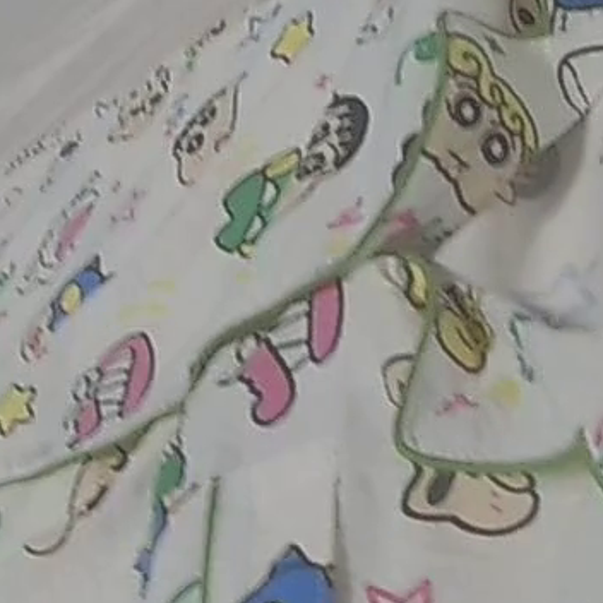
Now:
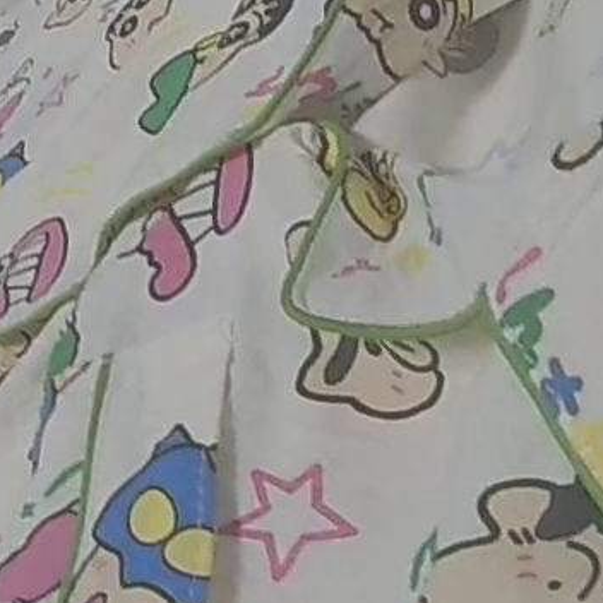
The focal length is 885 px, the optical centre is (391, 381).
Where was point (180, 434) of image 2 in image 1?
[295, 553]
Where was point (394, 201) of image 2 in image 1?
[483, 334]
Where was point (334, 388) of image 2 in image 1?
[437, 508]
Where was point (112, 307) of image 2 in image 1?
[216, 431]
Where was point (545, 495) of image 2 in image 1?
out of view
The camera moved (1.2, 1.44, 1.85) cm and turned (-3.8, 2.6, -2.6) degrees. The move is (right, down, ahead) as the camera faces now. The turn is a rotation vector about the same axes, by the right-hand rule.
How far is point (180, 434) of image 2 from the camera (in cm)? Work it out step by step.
Same point in image 1: (295, 553)
Lens distortion: small
With the camera's turn undone = (295, 553) rotated by (3.8, -2.6, 2.6) degrees = (249, 488)
Parallax in x = 249 - 180 = 69 px
Pixels from centre = 249 - 391 = -142 px
Depth = (focal length * move right - pixels from centre * move ahead) / parallax = (885 * 1.2 - (-142) * 1.85) / 69 = (1062 - (-262.7)) / 69 = 1324.7 / 69 = 19.2 cm
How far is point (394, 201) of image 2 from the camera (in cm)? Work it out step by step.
Same point in image 1: (483, 334)
Lens distortion: small
With the camera's turn undone = (483, 334) rotated by (3.8, -2.6, 2.6) degrees = (446, 278)
Parallax in y = 278 - 201 = 77 px
Pixels from centre = 278 - 381 = -103 px
Depth = (focal length * move down - pixels from centre * move ahead) / parallax = (885 * 1.44 - (-103) * 1.85) / 77 = (1274.4 - (-190.55)) / 77 = 1464.95 / 77 = 19.0 cm
